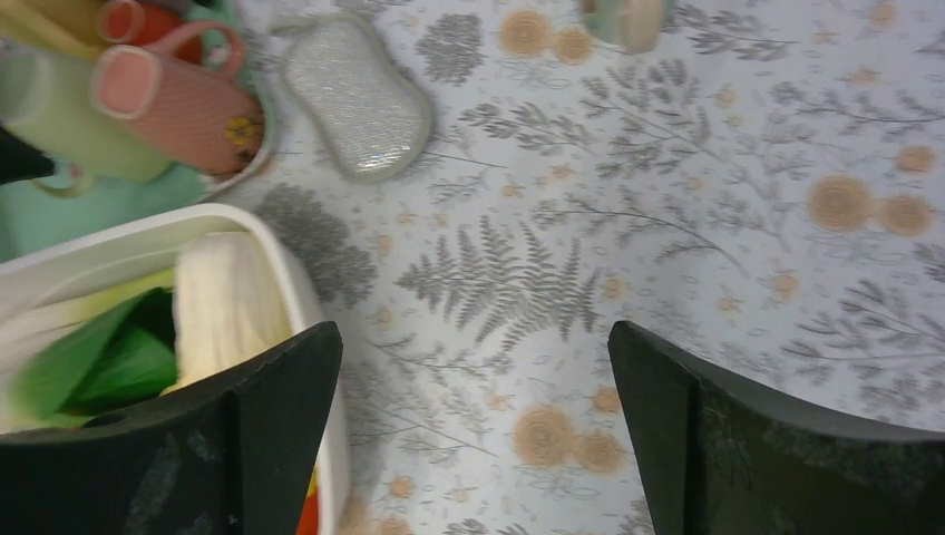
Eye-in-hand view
Give me the side offset to the mug at pixel (182, 105), measured from the fingertips.
A. 207 millimetres left
B. 207 millimetres right
A. 207 millimetres left
From the tips of the fingers, how far forward along the approach axis is the mug at pixel (182, 105)?
A. 857 millimetres
B. 1677 millimetres
C. 224 millimetres
D. 438 millimetres
C. 224 millimetres
